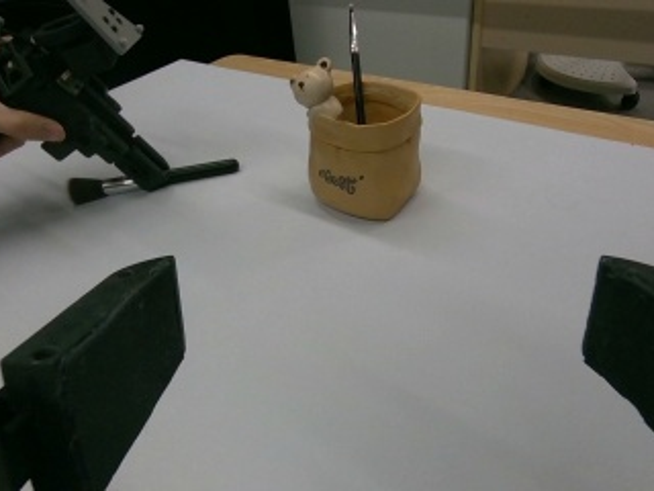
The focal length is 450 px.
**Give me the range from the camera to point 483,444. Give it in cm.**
It's roughly 19.4 cm from the lens.

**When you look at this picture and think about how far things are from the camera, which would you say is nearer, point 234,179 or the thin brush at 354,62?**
Pretty sure it's the thin brush at 354,62.

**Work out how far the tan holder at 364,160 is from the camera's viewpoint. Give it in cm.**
29.0 cm.

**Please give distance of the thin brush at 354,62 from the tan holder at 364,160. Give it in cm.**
They're about 8.4 cm apart.

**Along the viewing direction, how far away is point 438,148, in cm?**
Looks like 39.5 cm.

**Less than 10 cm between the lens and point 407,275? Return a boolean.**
False

